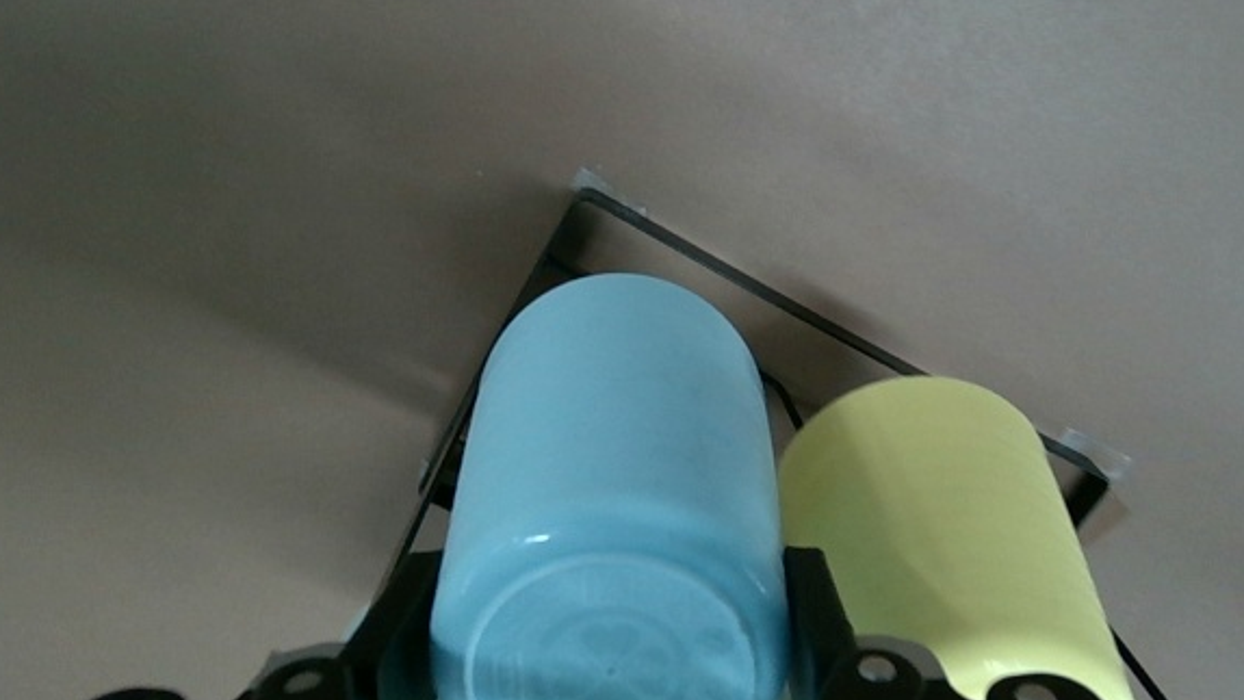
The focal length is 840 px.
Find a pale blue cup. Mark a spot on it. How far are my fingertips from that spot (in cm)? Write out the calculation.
Where the fingertips would meet: pixel (617, 587), depth ≈ 16.4 cm
Pale blue cup: pixel (612, 616), depth ≈ 12.9 cm
Ahead = object depth - fingertip depth = 12.9 - 16.4 = -3.5 cm
Right of the fingertips ≈ 0.1 cm
Down from the fingertips ≈ -0.9 cm
Total distance = √(ahead² + right² + down²) = √((-3.5)² + 0.1² + (-0.9)²) = 3.6 cm
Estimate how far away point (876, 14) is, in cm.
27.1
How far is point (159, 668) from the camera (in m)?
0.344
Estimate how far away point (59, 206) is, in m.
0.284
